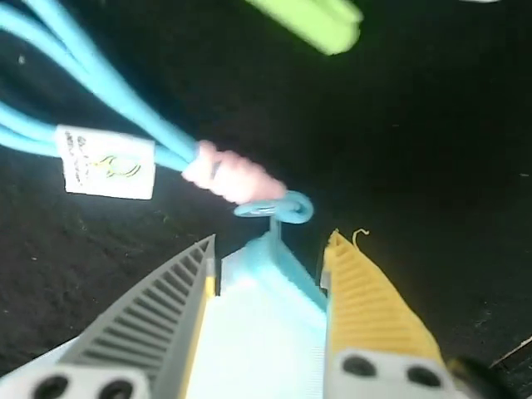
Question: how wide would u say the white tag is
Use centimetres. No need to be exact.
Answer: The estimated width of the white tag is 3cm.

Question: Give the depth of the white tag relative to the camera. Use centimetres. No need to be exact.
Answer: The camera sees the white tag at a depth of 14cm.

Question: What's the distance between the white tag seen at (103, 163) and the pink knot seen at (229, 179), in centimetres? No need to be exact.
Answer: The 3D distance between the white tag and the pink knot comes to 5cm.

Question: How far into the scene is the pink knot, counting from the camera, in centimetres? No need to be exact.
Answer: The estimated depth of the pink knot from the camera is 15cm.

